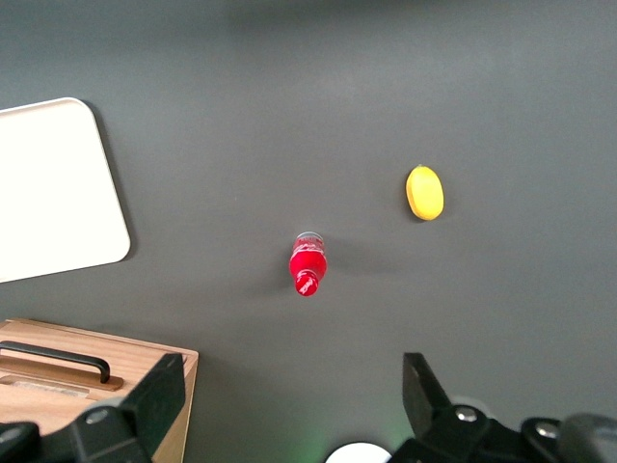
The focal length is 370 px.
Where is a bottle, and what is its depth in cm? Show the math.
Position in the image: (307, 262)
Opposite edges: (289, 264), (326, 264)
Size in pixels = 326 - 289 = 37 px
Actual size ≈ 4.7 cm
Depth = focal length * actual size / size in pixels = 370 * 4.7 / 37 = 47.0 cm
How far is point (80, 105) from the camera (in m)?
0.564
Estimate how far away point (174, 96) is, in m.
0.565
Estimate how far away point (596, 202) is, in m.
0.605
